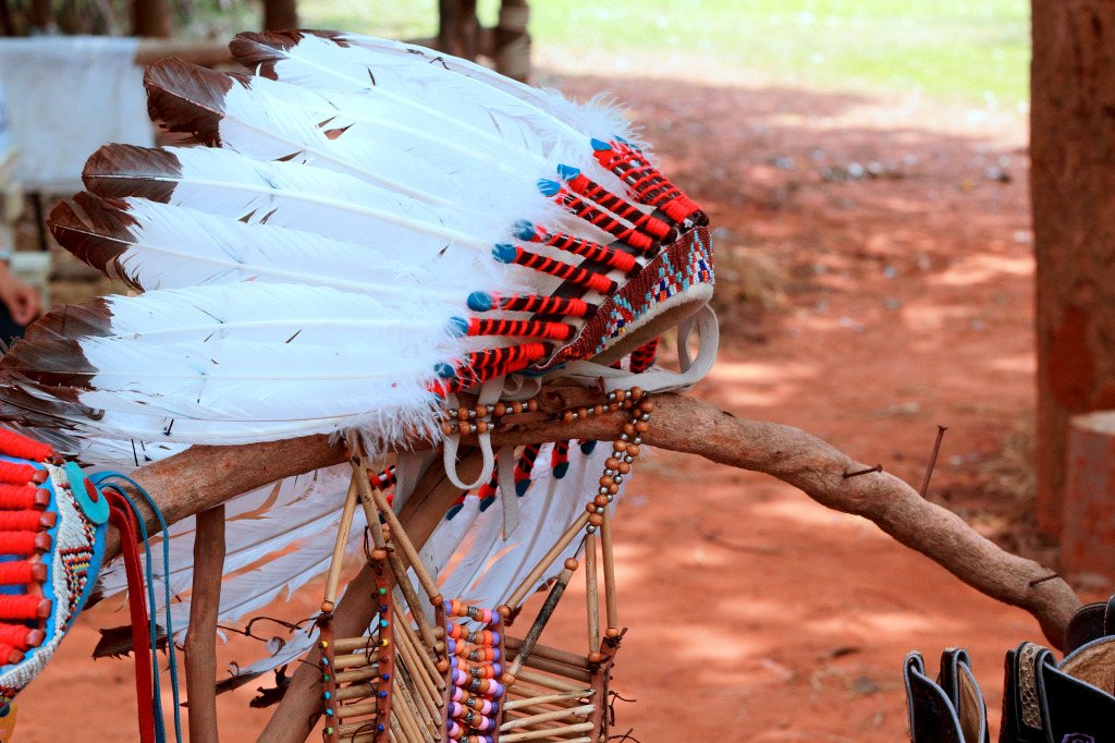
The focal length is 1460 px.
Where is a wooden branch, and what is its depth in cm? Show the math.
Position in the image: (677, 434)
Endpoints: (148, 467), (1078, 601)
Size in the image = sqrt((1078 - 148)^2 + (601 - 467)^2) = 940 px
True size ≈ 73.2 cm
Depth = focal length * true size / size in the image = 1460 * 73.2 / 940 = 113.7 cm
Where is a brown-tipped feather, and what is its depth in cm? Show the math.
Position in the image: (271, 48)
Endpoints: (232, 56), (340, 34)
Size in the image = sqrt((340 - 232)^2 + (56 - 34)^2) = 110 px
True size ≈ 7.8 cm
Depth = focal length * true size / size in the image = 1460 * 7.8 / 110 = 103.5 cm
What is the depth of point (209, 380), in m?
0.961
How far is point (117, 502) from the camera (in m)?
0.951
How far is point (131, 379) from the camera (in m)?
0.948
